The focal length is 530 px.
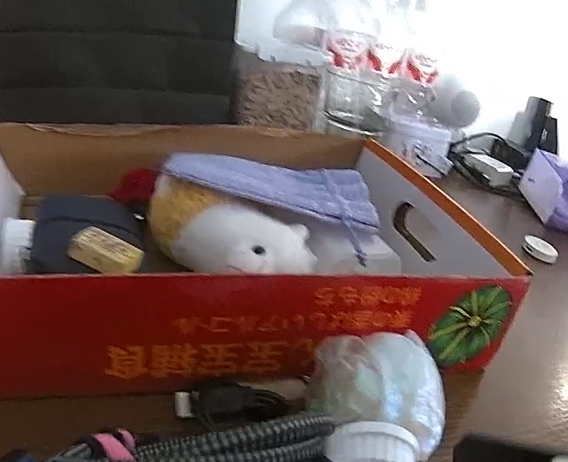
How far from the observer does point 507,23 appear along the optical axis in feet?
2.53

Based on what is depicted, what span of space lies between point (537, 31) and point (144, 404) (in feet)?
2.84

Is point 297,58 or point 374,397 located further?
point 297,58

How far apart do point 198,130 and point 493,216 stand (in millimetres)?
371

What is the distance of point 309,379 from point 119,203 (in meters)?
0.19

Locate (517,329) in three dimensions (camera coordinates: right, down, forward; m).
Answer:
(0.184, 0.066, 0.380)

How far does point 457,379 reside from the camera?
307mm

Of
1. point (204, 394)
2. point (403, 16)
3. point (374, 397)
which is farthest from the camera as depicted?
point (403, 16)

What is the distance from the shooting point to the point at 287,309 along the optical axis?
23.8cm

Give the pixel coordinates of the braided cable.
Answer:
(182,457)

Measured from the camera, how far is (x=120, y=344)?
0.22 m

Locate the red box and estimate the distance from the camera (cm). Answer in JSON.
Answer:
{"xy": [214, 321], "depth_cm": 22.9}

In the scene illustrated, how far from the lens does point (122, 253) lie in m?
0.26

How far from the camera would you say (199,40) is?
0.55m

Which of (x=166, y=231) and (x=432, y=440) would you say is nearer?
(x=432, y=440)

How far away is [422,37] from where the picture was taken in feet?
2.34

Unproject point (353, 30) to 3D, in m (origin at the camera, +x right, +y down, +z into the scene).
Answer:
(0.102, -0.268, 0.675)

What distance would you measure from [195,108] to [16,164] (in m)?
0.24

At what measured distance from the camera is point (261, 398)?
0.24 meters
